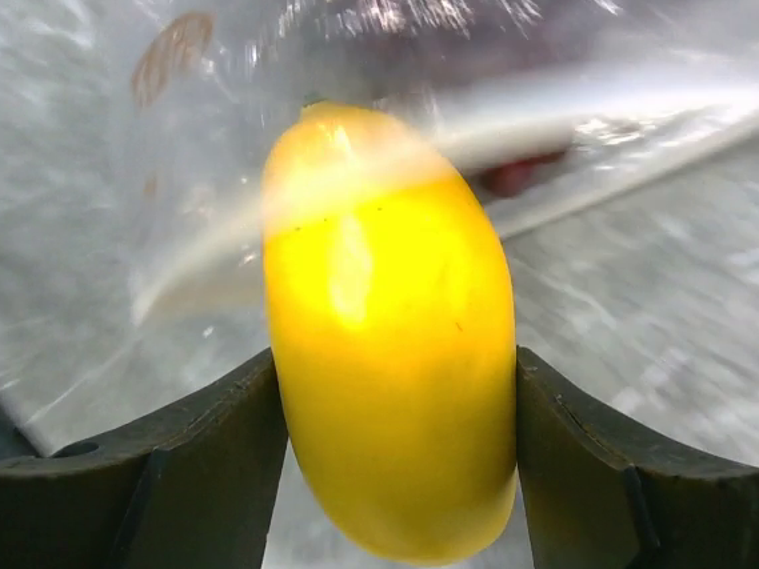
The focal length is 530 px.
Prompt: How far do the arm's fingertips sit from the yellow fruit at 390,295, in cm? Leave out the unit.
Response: 4.4

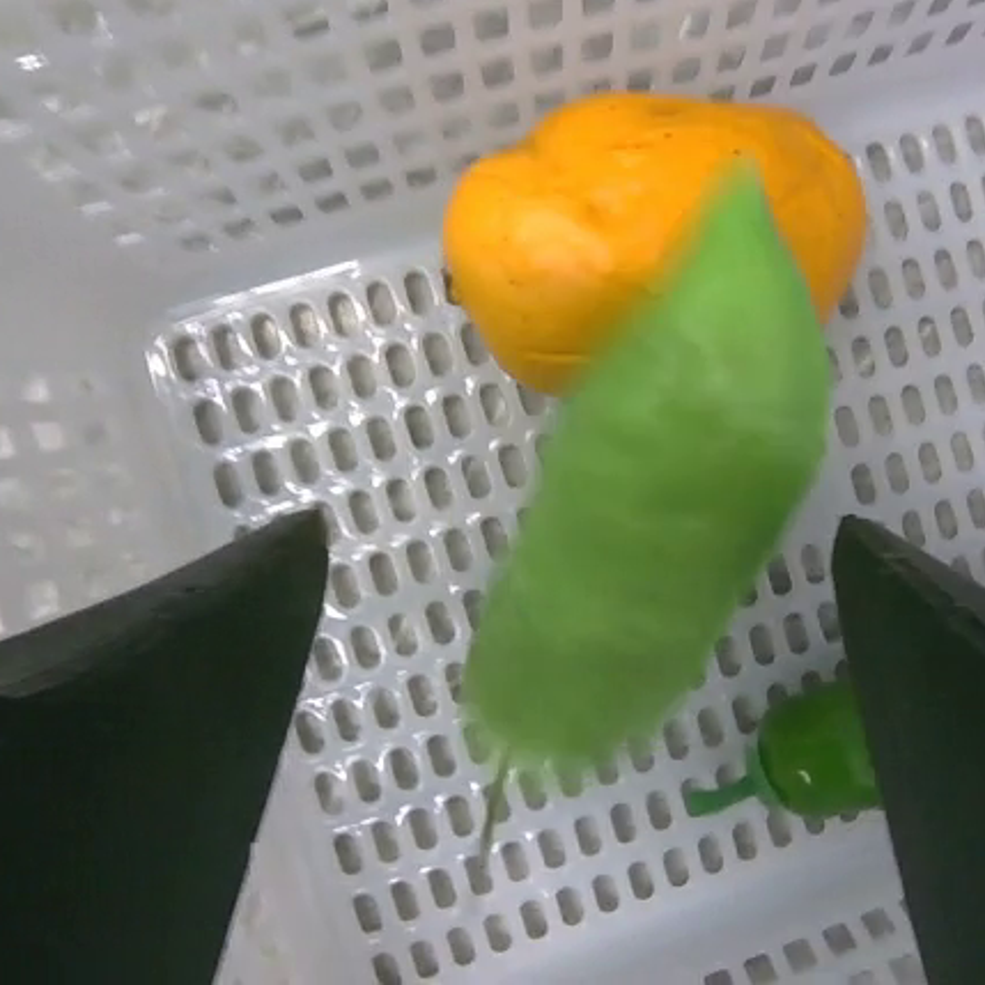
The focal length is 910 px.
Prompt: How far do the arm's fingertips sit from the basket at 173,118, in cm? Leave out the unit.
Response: 10.9

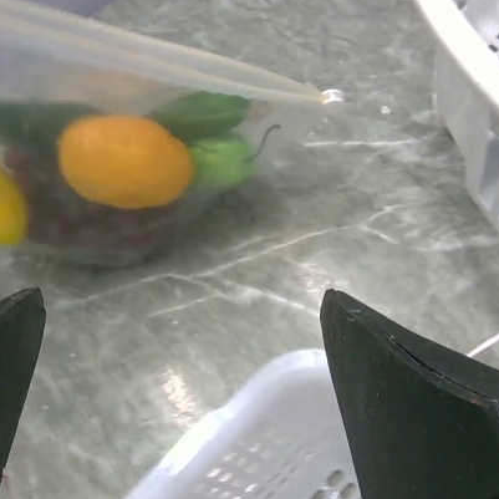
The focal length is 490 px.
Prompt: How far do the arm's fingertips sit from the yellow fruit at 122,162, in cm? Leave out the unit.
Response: 17.5

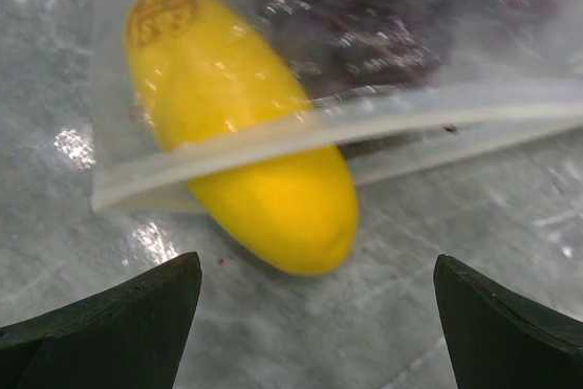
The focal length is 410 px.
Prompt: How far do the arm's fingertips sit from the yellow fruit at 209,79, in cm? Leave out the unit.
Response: 7.2

